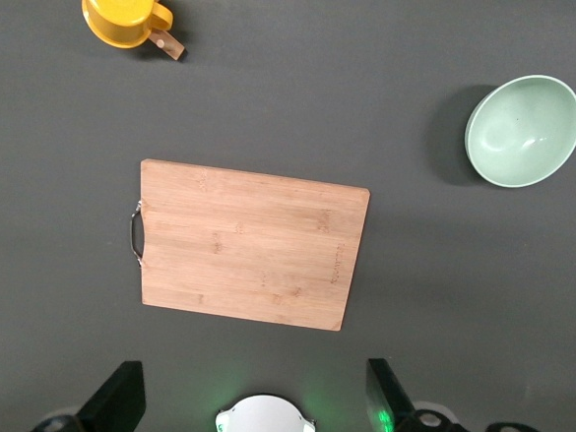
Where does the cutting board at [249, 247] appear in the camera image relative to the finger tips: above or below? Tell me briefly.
The cutting board at [249, 247] appears above the finger tips in the camera image.
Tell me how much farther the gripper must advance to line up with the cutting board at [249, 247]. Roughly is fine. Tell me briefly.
17 inches from the fingertips.
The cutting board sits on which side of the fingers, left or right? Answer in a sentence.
That's left.
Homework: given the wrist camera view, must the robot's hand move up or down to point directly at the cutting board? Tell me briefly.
Up from the camera's view.
